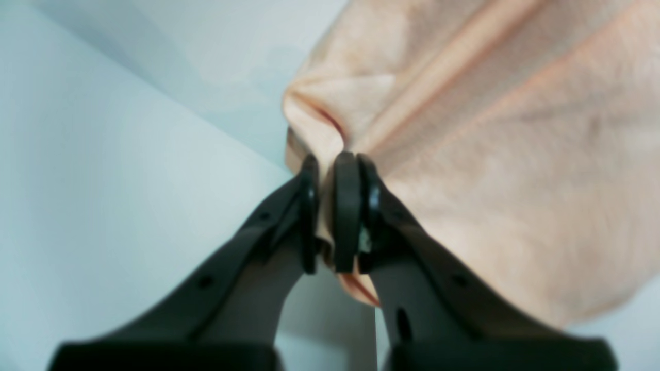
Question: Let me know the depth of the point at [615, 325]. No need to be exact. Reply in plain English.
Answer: About 33 cm.

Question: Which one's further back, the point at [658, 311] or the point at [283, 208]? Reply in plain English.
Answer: My answer is the point at [658, 311].

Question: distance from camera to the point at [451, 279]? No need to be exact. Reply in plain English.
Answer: Depth: 6 cm.

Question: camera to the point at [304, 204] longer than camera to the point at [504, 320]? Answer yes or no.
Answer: Yes

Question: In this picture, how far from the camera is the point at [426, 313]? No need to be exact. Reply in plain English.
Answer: It's about 6 cm away.

